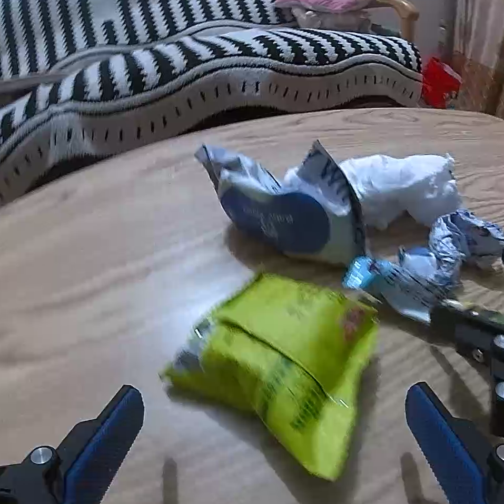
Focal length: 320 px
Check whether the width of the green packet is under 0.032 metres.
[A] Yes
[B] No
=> B
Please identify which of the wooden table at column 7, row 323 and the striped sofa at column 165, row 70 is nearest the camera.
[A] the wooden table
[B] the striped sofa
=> A
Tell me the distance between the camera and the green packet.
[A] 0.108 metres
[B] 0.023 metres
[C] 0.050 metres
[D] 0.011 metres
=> A
